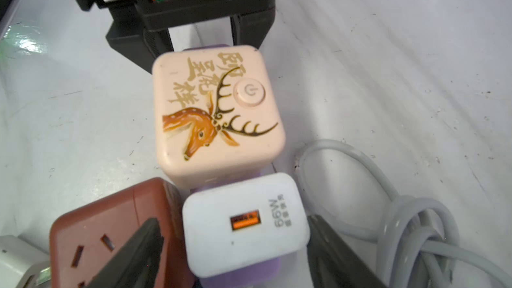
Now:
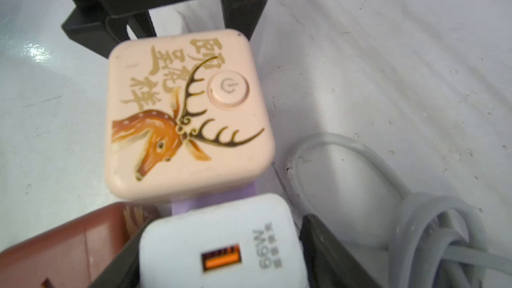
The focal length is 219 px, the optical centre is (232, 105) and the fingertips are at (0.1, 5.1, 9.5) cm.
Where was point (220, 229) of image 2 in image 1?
[243, 199]
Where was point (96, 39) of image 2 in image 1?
[134, 48]
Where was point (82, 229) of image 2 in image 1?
[131, 197]
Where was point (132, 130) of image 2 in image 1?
[178, 122]
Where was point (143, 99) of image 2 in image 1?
[185, 99]
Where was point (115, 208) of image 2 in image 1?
[156, 182]
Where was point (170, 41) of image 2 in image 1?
[201, 54]
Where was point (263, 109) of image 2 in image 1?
[276, 108]
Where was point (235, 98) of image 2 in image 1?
[255, 99]
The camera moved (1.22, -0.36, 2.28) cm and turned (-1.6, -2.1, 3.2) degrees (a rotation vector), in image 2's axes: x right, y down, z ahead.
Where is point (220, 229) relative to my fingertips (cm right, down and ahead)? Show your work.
Match in image 1: (243, 199)
Lens distortion: small
Without the rotation = (243, 199) rotated by (1.6, 2.1, -3.2) degrees = (256, 191)
Shift in y = 191 - 229 = -38 px
Pixels from centre = 191 - 105 = 86 px
Depth = (focal length * move down - pixels from centre * move ahead) / shift = (219 * (-0.36) - 86 * 2.28) / (-38) = (-78.84 - 196.08) / (-38) = -274.92 / (-38) = 7.2 cm
Right of the camera ~ -0.4 cm
Down from the camera ~ 3.8 cm
Offset = (right, down, depth) - fingertips = (-0.4, 3.8, 7.2) - (0.1, 5.1, 9.5) = (-0.5, -1.3, -2.3) cm
Between the fingers? no
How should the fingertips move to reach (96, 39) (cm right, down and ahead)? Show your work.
Match in image 1: (134, 48)
Lens distortion: small
Without the rotation = (134, 48) rotated by (1.6, 2.1, -3.2) degrees = (140, 48)
Shift in x = 140 - 96 = 44 px
Pixels from centre = 140 - 232 = -92 px
Depth = (focal length * move right - pixels from centre * move ahead) / shift = (219 * 1.22 - (-92) * 2.28) / 44 = (267.18 - (-209.76)) / 44 = 476.94 / 44 = 10.8 cm
Right of the camera ~ -6.7 cm
Down from the camera ~ -3.0 cm
Offset = (right, down, depth) - fingertips = (-6.7, -3.0, 10.8) - (0.1, 5.1, 9.5) = (-6.8, -8.1, 1.3) cm
Between the fingers? no
